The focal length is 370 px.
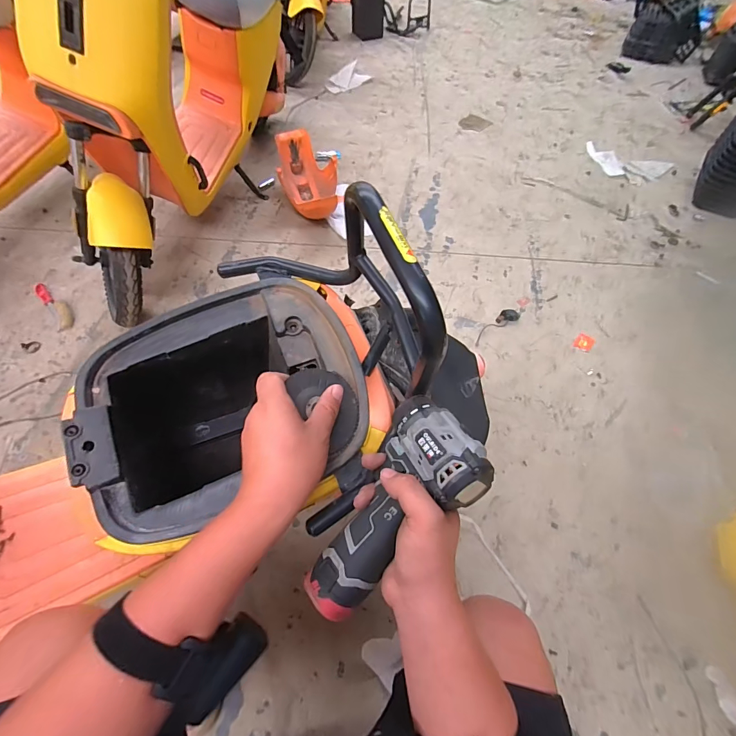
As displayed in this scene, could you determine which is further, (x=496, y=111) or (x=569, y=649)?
(x=496, y=111)

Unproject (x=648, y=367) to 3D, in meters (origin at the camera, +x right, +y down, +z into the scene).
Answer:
(0.951, -0.003, 1.251)

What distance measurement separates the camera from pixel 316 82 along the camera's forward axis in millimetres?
2318

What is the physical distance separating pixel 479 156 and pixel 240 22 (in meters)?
1.18

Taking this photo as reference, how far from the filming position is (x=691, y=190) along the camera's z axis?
179.5cm

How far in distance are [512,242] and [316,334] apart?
53.53 inches

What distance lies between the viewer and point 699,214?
1695 millimetres

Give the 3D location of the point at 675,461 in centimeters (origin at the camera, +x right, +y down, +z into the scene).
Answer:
(90.4, 27.5, 108.5)

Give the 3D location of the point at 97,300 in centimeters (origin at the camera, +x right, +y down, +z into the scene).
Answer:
(-91.9, -22.8, 125.5)

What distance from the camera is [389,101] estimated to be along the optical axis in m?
2.21

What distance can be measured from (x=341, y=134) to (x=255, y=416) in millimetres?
2074

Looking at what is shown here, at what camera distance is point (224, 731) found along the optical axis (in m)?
0.70

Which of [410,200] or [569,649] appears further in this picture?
[410,200]

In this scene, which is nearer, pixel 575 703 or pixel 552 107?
pixel 575 703

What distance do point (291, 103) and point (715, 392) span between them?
2.40 meters

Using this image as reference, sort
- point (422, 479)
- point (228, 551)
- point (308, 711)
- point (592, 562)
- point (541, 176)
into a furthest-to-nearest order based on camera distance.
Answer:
point (541, 176)
point (592, 562)
point (308, 711)
point (422, 479)
point (228, 551)

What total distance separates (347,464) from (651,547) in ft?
3.25

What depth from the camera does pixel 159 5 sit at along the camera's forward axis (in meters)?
0.78

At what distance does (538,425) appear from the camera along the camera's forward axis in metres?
1.07

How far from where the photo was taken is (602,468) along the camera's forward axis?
1.05m

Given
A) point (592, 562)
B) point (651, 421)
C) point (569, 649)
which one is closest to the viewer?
point (569, 649)

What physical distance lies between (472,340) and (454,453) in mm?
977

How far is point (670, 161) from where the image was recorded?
6.483ft
